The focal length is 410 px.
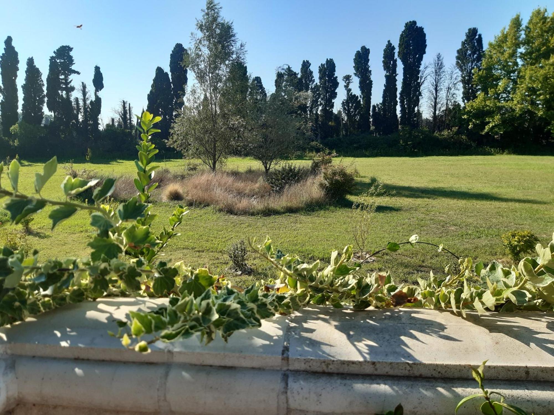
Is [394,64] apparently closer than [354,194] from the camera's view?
No

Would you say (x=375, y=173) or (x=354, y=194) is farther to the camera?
(x=375, y=173)

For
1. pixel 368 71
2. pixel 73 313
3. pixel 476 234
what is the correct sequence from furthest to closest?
pixel 368 71
pixel 476 234
pixel 73 313

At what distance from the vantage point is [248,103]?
17953 mm

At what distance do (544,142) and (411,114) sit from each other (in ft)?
37.4

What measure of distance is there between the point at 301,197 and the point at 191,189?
124 inches

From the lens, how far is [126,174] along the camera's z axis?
44.5 feet

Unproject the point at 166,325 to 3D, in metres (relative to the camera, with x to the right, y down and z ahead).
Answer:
(-0.18, 0.20, 0.68)

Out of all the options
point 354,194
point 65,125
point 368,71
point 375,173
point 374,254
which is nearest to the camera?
point 374,254

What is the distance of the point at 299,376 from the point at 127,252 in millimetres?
615

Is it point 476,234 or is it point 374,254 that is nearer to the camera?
point 374,254

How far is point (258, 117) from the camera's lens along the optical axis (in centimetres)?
1731

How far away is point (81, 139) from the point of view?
34938mm

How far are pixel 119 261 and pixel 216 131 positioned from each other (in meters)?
16.8

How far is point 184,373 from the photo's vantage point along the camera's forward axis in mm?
734

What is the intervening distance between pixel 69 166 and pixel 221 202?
7.20 m

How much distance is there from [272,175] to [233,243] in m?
8.03

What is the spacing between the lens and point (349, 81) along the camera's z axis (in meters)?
44.2

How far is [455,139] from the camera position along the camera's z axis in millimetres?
35062

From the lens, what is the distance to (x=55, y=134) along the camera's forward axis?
111ft

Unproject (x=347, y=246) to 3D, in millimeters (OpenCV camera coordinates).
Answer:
(192, 107, 1122)

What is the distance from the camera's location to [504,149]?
33.5 meters

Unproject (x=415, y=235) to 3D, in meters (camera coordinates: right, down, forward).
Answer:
(0.47, 0.10, 1.38)
